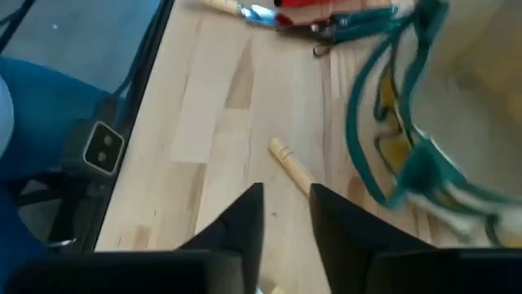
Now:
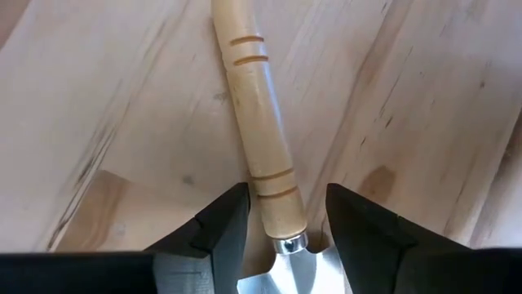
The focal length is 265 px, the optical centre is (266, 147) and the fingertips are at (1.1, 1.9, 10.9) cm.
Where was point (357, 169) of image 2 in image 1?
[341, 180]
